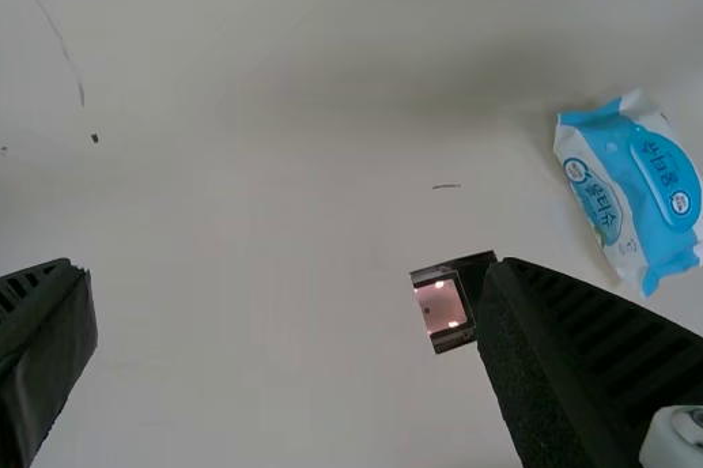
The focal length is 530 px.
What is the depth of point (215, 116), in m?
0.386
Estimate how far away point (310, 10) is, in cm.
42.4
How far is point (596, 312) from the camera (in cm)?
9.4
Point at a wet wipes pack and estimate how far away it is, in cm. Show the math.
Location: (639, 188)
Opposite edges: (599, 109), (682, 271)
Span in pixels = √((682 − 599)² + (271 − 109)²) = 182 px
Real span ≈ 13.4 cm
Distance = focal length × real span / span in pixels = 530 × 13.4 / 182 = 39.0 cm
